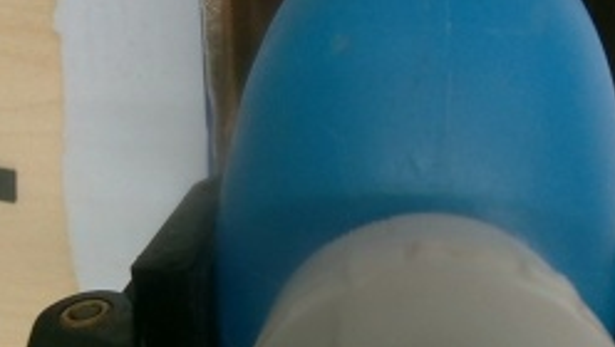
### How far from the camera would you say pixel column 157, row 102 is? (in inches) Leave out the unit.
12.3

### So how far away from us is pixel column 338, row 142 in this picture? (in inches) Leave out the unit.
2.9

### How far away does pixel column 494, row 169 sit from the point where this was shot? (in inches) Leave out the unit.
2.8

### Which is nearer in depth, pixel column 40, row 192 or pixel column 472, row 68?
pixel column 472, row 68

### Tell me how far it is between pixel column 554, row 241 and pixel column 472, row 68. (in inches) Leave out the unit.
1.0

### Estimate the distance that separates pixel column 494, row 169 and pixel column 338, row 142. (in inches) Leave out the unit.
0.8

### Is pixel column 554, row 241 less than 6 in from the camera? (yes/no)
Yes.

### what depth is pixel column 343, row 50 at
(in inches) Leave out the unit.
3.0

